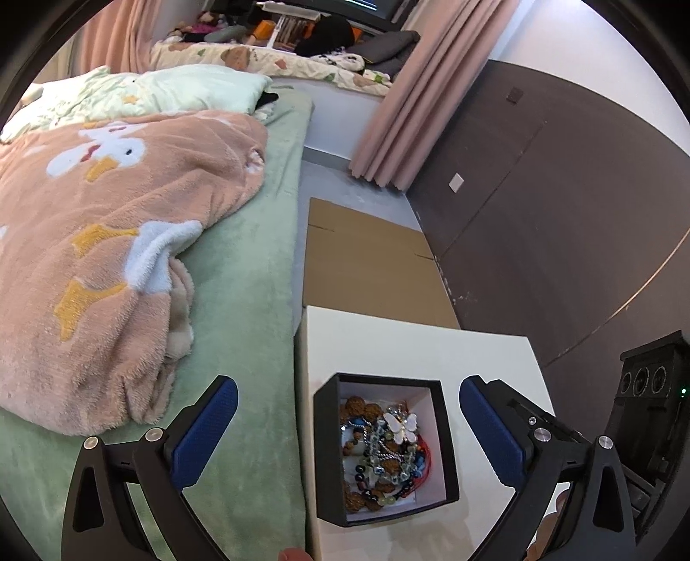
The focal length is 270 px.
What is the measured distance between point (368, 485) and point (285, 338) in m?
0.161

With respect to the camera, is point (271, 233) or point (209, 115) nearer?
point (271, 233)

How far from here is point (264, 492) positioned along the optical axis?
0.164 meters

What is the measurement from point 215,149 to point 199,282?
217 mm

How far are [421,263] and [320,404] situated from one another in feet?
3.823

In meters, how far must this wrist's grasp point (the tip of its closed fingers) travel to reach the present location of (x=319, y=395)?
0.090

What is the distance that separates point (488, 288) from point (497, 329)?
0.573ft

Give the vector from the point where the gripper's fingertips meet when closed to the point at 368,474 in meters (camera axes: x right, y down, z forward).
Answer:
(0.017, 0.104, 0.049)

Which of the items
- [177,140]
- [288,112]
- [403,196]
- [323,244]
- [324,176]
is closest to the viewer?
[177,140]

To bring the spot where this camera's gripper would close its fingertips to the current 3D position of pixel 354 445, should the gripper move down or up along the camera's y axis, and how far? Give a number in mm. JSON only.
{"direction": "down", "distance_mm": 82}

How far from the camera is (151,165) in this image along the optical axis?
0.720ft

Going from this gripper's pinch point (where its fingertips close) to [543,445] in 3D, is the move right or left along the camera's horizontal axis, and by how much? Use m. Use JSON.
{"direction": "right", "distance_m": 0.060}

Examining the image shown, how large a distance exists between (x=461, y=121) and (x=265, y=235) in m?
1.502

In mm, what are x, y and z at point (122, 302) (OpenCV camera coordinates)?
(-164, 2, 142)

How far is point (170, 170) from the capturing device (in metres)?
0.242

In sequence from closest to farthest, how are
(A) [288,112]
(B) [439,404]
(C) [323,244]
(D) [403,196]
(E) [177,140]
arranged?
(B) [439,404], (E) [177,140], (A) [288,112], (C) [323,244], (D) [403,196]

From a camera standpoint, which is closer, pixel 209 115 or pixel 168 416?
pixel 168 416

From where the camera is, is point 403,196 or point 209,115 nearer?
point 209,115

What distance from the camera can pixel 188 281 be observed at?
219 millimetres

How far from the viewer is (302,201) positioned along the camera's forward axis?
3.962 ft

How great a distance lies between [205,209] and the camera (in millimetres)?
273

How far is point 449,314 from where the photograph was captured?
110.8 cm

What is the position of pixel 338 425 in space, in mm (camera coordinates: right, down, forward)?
(-6, 85, 165)

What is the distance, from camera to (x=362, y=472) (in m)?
0.180

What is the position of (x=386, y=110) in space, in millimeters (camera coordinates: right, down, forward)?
(214, -1019, 1155)

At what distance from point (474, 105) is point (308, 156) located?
3.496ft

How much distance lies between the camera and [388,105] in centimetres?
113.6
